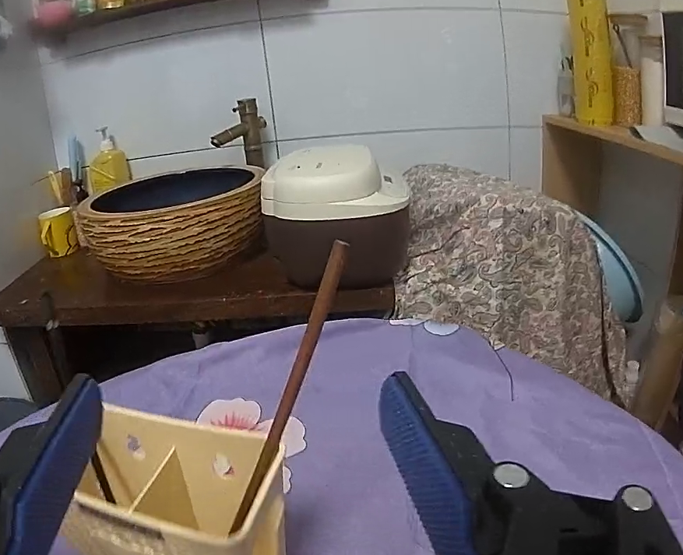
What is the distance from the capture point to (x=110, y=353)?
41.89 inches

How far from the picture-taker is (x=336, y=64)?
40.93 inches

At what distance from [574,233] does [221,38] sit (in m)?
0.861

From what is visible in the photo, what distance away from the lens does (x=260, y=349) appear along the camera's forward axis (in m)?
0.548

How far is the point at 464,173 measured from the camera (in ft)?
3.391

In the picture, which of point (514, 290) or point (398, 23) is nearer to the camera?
point (514, 290)

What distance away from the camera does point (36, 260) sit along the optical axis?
0.961m

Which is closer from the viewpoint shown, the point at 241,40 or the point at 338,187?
the point at 338,187

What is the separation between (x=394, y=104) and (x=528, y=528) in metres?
1.113

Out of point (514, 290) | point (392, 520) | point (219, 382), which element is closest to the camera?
point (392, 520)

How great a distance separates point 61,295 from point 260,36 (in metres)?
0.723

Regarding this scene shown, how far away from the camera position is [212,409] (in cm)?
47.9

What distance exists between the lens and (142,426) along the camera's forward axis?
0.254 metres

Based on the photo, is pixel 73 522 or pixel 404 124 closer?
pixel 73 522

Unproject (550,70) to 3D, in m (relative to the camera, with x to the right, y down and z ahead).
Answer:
(0.564, -0.509, 1.068)

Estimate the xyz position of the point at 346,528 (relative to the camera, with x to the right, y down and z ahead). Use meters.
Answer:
(0.012, 0.197, 0.342)

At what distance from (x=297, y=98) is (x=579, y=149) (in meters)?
0.754

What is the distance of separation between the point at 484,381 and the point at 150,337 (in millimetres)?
902

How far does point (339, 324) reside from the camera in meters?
0.586

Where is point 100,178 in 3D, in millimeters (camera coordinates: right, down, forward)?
(-569, -238, 1024)

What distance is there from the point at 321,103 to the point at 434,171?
12.10 inches

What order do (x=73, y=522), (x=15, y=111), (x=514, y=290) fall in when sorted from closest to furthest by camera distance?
(x=73, y=522) → (x=514, y=290) → (x=15, y=111)

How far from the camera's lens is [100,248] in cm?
76.3
